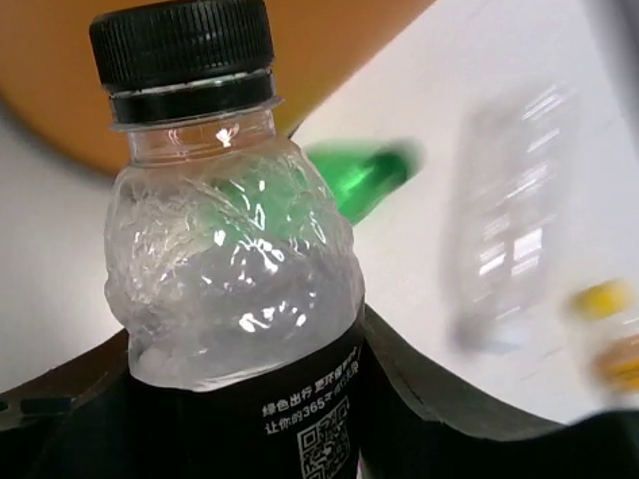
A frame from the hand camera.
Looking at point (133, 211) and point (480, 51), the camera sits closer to point (133, 211).
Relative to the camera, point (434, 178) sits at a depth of 41.8 cm.
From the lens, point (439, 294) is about 40.5 cm away.
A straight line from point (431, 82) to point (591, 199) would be 19.0 cm long.
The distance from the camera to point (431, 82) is 43.0 cm.
